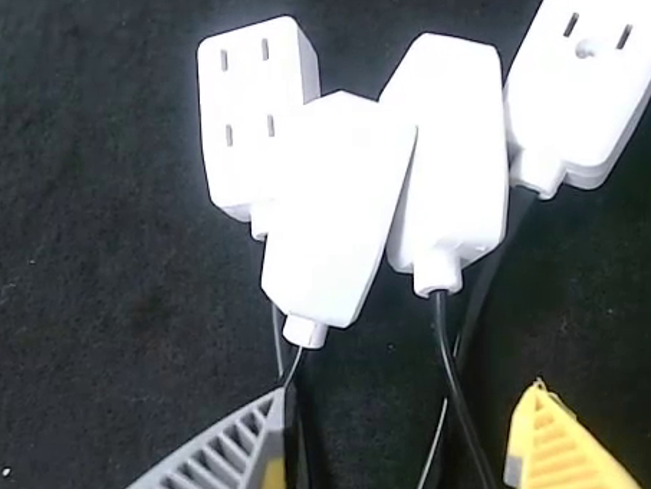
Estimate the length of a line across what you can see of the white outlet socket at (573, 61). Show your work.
Real span ≈ 3.1 cm
Edges: (525, 39), (649, 97)
Span in pixels = √((649 - 525)² + (97 - 39)²) = 137 px
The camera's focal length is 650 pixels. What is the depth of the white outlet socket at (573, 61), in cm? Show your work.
Depth = focal length · real span / span in pixels = 650 · 3.1 / 137 = 14.7 cm
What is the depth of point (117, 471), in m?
0.178
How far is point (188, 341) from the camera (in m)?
0.183
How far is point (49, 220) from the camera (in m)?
0.212
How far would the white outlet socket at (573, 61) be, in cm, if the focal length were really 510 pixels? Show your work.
Depth = focal length · real span / span in pixels = 510 · 3.1 / 137 = 11.5 cm
